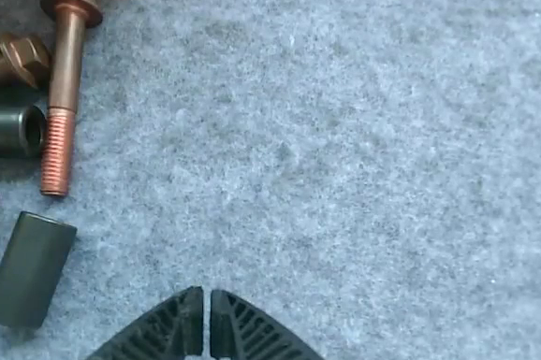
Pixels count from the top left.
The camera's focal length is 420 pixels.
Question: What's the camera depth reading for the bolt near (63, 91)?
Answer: Roughly 14.5 cm.

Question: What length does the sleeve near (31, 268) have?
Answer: Roughly 3.6 cm.

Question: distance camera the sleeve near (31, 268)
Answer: Roughly 13.8 cm.

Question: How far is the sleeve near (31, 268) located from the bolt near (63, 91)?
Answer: Roughly 6.1 cm.

